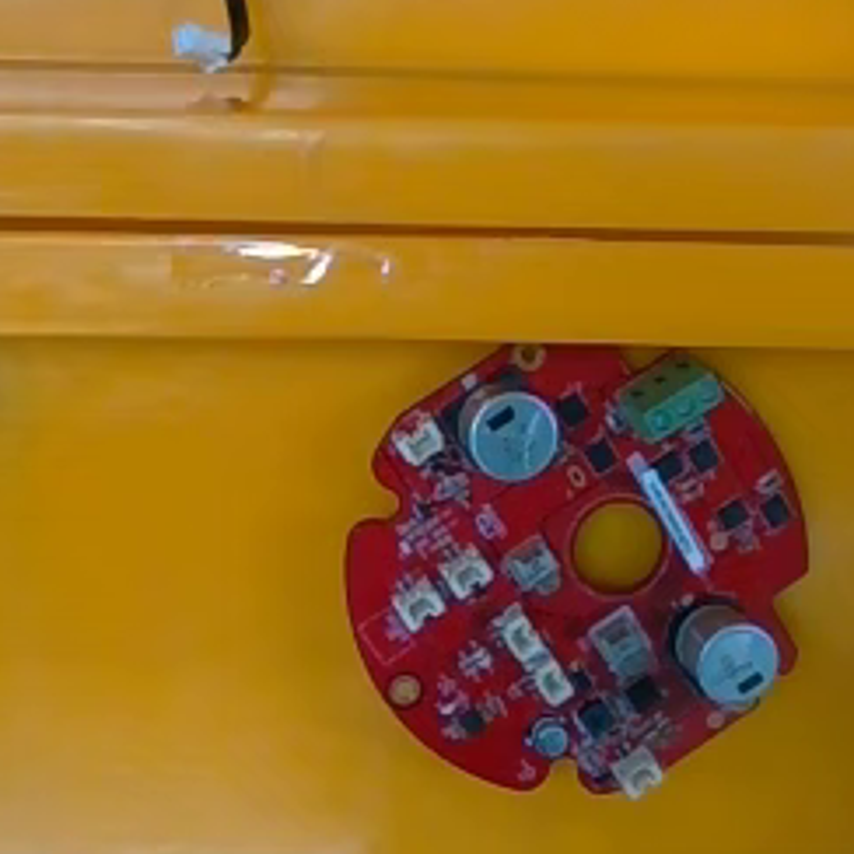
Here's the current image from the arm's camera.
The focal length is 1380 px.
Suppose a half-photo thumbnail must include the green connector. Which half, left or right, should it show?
right
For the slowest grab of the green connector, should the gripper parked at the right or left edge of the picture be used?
left
